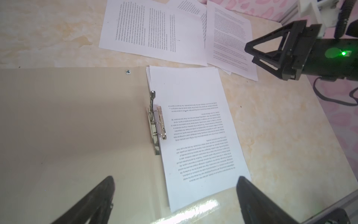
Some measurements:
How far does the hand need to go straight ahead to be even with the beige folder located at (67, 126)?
0.140 metres
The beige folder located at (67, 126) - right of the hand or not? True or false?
false
